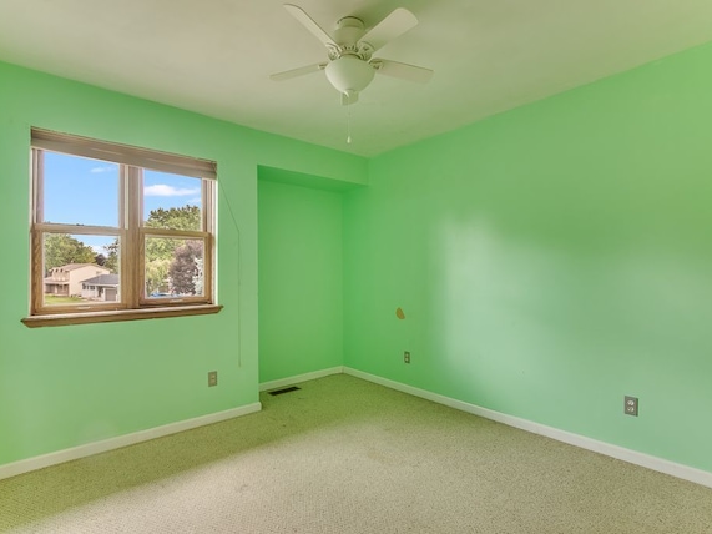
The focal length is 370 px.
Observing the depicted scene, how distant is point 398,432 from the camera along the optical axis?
288 centimetres

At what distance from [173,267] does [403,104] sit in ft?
7.46

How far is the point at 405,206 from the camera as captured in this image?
384cm

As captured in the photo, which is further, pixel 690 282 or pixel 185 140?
pixel 185 140

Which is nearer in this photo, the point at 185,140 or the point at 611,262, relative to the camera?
the point at 611,262

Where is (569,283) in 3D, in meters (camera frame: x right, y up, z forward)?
(1.55, -0.12, 2.67)

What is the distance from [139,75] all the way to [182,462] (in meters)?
2.58

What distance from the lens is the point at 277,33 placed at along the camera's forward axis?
6.55 feet

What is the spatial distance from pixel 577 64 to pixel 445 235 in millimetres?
1614

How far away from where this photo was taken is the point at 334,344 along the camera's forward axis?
179 inches

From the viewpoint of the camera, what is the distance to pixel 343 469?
2.33m

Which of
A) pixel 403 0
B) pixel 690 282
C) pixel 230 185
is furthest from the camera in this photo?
pixel 230 185

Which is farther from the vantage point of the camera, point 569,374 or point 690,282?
point 569,374

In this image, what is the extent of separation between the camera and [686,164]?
2203 millimetres

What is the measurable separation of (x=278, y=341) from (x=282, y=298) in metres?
0.47

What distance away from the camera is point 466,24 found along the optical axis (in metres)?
1.93

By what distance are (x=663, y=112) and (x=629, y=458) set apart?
7.23 ft

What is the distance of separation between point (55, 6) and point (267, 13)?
1.03 meters

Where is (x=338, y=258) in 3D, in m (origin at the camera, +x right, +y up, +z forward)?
(-0.22, 0.10, 4.59)

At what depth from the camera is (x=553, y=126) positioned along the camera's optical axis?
2755 millimetres

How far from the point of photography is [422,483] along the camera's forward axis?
2.18 m

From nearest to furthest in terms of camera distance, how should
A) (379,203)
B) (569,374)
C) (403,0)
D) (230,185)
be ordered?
(403,0) → (569,374) → (230,185) → (379,203)

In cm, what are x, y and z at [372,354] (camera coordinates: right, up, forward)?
(19, -101, 421)
